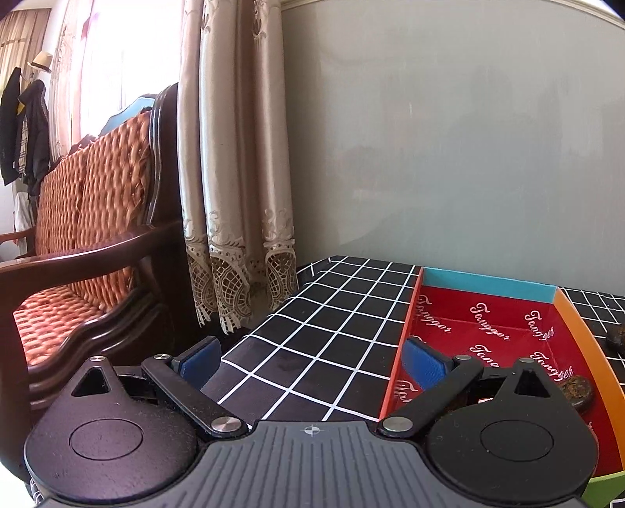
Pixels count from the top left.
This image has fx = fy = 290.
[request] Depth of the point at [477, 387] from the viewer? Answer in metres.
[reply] The camera sees the point at [477, 387] at a depth of 0.081 metres.
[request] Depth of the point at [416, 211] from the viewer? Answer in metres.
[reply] The camera sees the point at [416, 211] at a depth of 0.475 metres.
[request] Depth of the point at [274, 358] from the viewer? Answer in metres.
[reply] The camera sees the point at [274, 358] at a depth of 0.257 metres.
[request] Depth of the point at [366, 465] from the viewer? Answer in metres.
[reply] The camera sees the point at [366, 465] at a depth of 0.048 metres.
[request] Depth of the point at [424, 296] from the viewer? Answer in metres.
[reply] The camera sees the point at [424, 296] at a depth of 0.304 metres.
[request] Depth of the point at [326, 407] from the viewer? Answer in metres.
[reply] The camera sees the point at [326, 407] at a depth of 0.200 metres.
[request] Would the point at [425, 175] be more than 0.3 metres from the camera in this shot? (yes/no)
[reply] Yes
